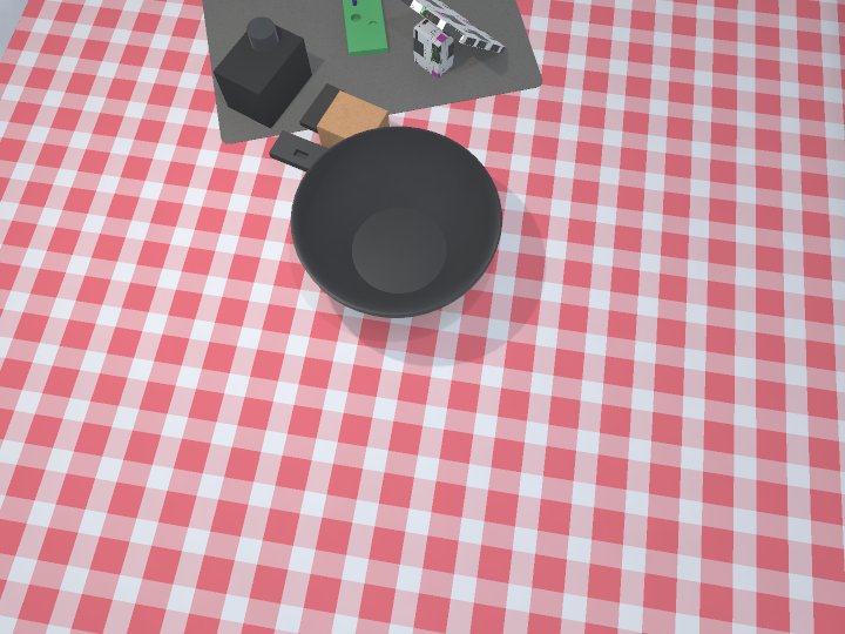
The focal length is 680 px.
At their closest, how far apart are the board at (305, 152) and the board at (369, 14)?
14.7 centimetres
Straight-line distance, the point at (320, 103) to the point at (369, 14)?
15.8 centimetres
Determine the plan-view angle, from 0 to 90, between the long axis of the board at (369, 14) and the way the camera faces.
7 deg
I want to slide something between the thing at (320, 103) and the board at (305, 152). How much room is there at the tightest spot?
2.0 centimetres
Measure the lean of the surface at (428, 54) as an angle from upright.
0 deg
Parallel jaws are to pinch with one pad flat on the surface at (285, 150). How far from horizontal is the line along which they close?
89 deg
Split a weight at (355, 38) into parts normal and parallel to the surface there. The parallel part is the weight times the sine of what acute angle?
0 deg
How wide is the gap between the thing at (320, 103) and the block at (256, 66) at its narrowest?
2.9 centimetres
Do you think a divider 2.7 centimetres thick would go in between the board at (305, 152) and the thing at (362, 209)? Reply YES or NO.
YES
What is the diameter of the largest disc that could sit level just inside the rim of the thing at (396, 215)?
22.7 centimetres
